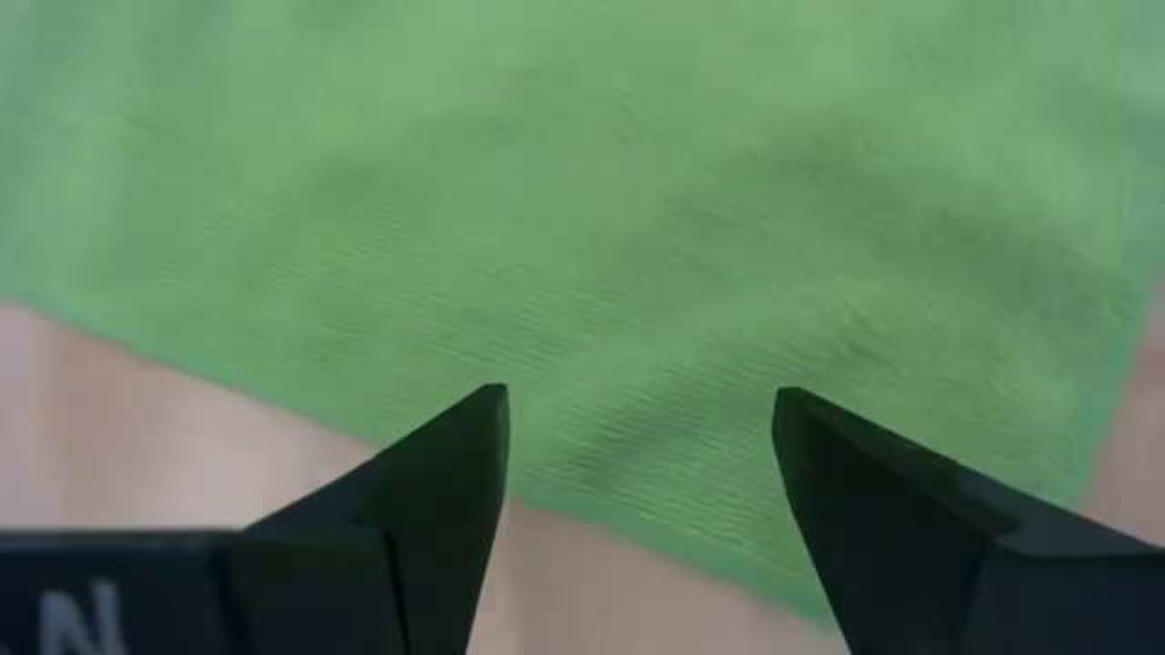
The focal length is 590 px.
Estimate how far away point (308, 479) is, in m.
0.15
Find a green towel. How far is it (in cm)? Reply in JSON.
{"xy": [648, 208], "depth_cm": 13.9}
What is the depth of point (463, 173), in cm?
15.0
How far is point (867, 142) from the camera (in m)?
0.13
